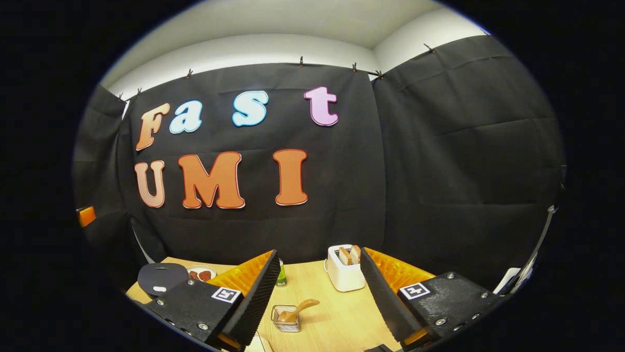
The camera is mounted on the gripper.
<question>Measure the surface at [189, 177] to the surface at [335, 148], straight line.</question>
<answer>Roughly 0.812 m</answer>
<question>How far away does the surface at [365, 74] sit from the point where this was shot?</question>
<answer>Roughly 0.960 m</answer>
<question>the surface at [287, 63] further than 2 m from cam
Reply YES or NO.</question>
<answer>NO</answer>
<question>Not the pixel distance, the real one: how far is the surface at [244, 94] from the surface at [287, 63]?</question>
<answer>Roughly 0.381 m</answer>
<question>How far apart are the surface at [194, 245] and the surface at [365, 74] in real space, point to point?</question>
<answer>Roughly 1.699 m</answer>
<question>What is the distance between the camera and the surface at [189, 177]?</question>
<answer>Roughly 0.694 m</answer>
<question>Where along the depth axis is the surface at [213, 70], counting from the camera?</question>
<answer>Roughly 0.716 m</answer>
<question>How far into the scene is the surface at [244, 94], counting from the camera?</question>
<answer>Roughly 0.767 m</answer>
